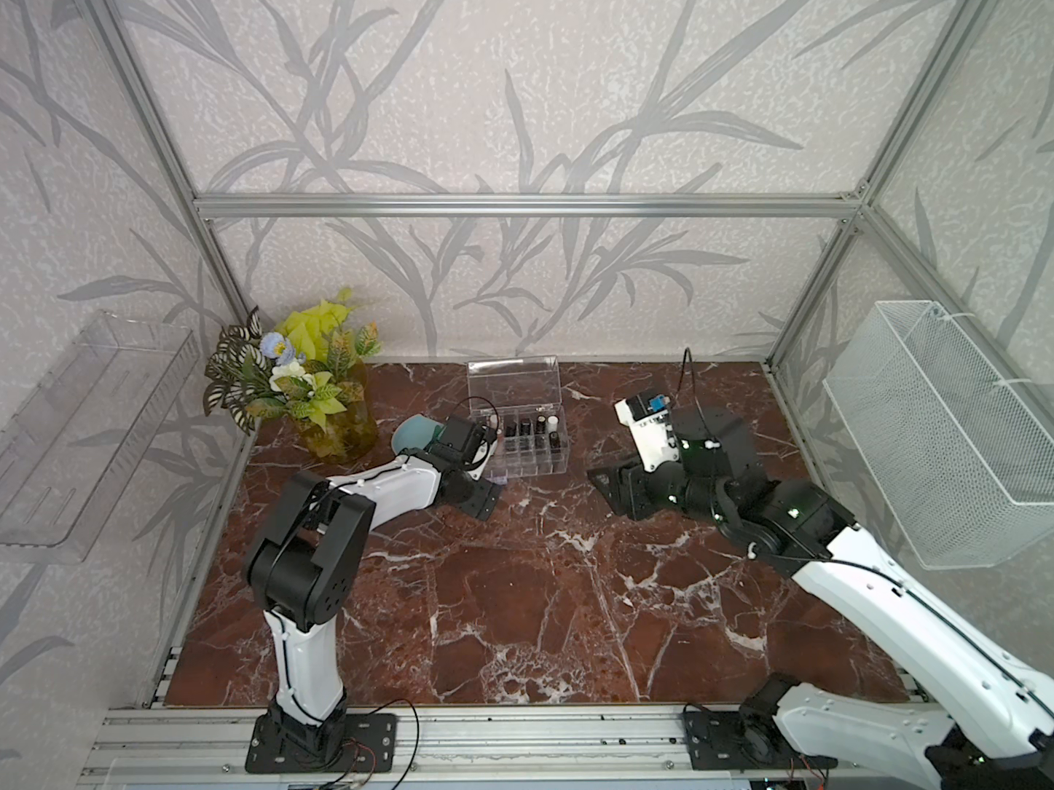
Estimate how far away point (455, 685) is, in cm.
80.1
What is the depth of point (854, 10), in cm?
76.3
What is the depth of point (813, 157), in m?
0.922
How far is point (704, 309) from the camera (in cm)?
118.2
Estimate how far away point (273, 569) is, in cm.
50.9
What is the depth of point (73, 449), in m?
0.725
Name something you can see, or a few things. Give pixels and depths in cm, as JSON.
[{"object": "artificial flowers in yellow vase", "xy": [307, 369], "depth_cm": 89.8}, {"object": "aluminium front rail", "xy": [128, 742], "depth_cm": 76.7}, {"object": "clear acrylic lipstick organizer", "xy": [527, 389], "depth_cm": 118.3}, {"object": "white wire mesh basket", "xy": [971, 481], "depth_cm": 62.2}]
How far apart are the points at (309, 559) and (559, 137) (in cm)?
76.4
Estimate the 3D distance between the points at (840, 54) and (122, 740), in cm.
145.9
